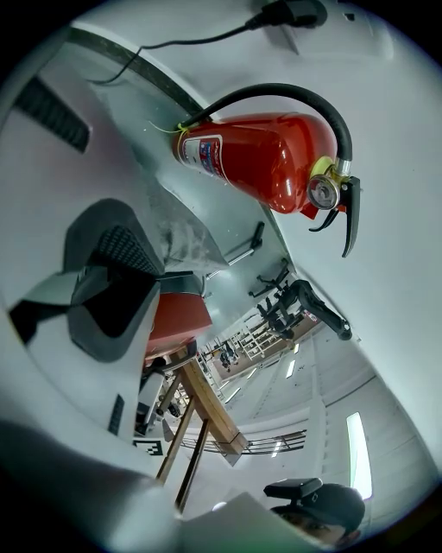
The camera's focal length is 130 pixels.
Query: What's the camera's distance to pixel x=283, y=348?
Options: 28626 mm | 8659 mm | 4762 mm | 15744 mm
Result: 4762 mm
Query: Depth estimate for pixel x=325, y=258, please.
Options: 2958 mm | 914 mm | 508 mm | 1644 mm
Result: 508 mm
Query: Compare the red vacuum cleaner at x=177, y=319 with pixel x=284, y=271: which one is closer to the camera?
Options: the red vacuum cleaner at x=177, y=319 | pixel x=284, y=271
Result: the red vacuum cleaner at x=177, y=319
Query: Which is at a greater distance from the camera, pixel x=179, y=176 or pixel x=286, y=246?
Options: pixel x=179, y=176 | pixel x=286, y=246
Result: pixel x=286, y=246
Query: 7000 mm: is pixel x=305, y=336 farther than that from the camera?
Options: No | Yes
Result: No
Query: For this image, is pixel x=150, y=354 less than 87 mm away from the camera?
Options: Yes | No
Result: No
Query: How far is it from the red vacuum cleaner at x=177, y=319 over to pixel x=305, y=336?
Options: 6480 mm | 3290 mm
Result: 6480 mm
